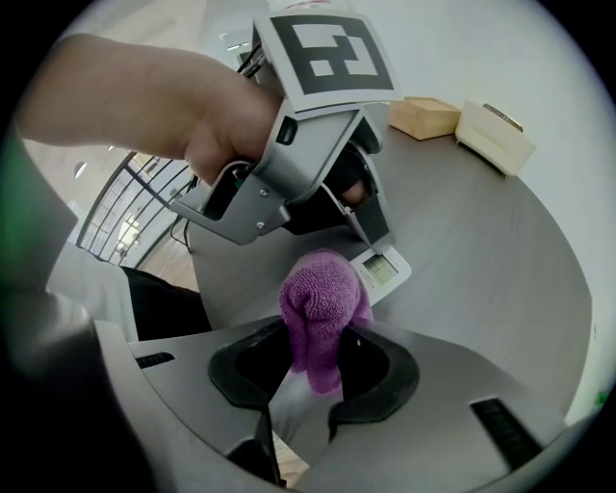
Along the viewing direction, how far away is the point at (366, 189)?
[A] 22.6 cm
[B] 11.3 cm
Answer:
B
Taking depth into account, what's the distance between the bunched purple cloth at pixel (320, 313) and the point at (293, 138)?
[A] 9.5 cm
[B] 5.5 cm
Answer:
A
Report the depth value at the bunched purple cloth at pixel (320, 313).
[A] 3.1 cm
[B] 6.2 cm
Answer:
B
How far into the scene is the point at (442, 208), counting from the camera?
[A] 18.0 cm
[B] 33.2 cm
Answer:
A
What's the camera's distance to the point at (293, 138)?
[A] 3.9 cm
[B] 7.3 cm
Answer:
B
